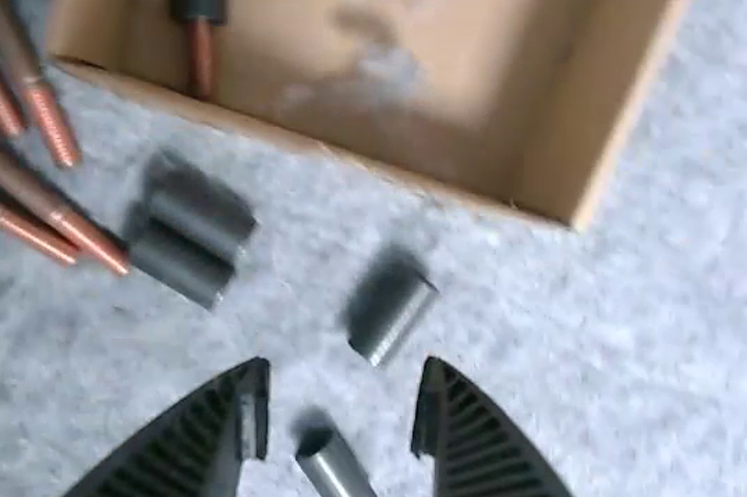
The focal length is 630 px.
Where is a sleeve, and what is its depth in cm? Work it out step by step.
Location: (336, 476)
Edge pixels: (315, 489), (357, 459)
Apparent size = sqrt((357 - 315)^2 + (489 - 459)^2) = 52 px
Actual size ≈ 1.9 cm
Depth = focal length * actual size / apparent size = 630 * 1.9 / 52 = 23.0 cm
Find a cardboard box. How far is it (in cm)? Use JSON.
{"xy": [615, 135], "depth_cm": 16.7}
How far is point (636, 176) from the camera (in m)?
0.222
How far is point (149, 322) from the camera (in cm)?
22.3
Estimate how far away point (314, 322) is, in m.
0.226
